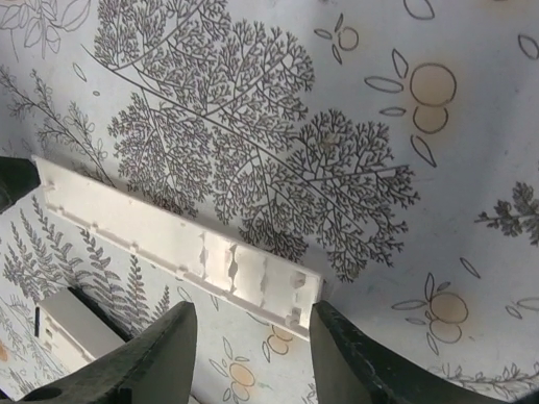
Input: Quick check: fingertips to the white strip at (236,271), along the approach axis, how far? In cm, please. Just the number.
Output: 2.0
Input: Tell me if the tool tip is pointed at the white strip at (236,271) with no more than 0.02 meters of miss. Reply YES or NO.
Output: YES
